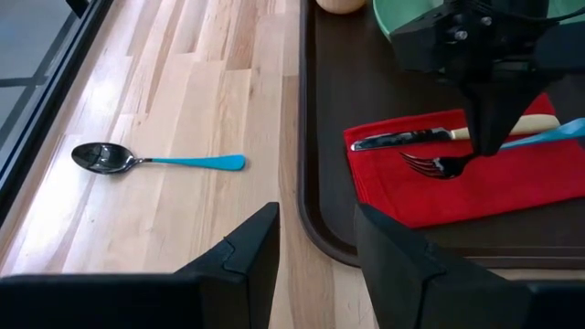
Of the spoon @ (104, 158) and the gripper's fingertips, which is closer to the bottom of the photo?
the gripper's fingertips
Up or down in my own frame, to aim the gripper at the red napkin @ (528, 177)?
down
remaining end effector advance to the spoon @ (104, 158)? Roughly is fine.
22cm
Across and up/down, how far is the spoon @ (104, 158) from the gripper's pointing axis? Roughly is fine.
left by 23cm and down by 5cm
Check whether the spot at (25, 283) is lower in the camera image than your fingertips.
yes
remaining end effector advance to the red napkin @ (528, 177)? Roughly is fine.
17cm
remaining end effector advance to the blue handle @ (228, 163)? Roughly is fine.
22cm
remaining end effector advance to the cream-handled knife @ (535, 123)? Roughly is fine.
21cm
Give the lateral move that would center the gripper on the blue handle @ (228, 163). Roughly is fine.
left by 9cm
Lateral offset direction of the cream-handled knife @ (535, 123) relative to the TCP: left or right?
right
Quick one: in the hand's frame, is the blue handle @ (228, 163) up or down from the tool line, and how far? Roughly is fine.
down by 5cm
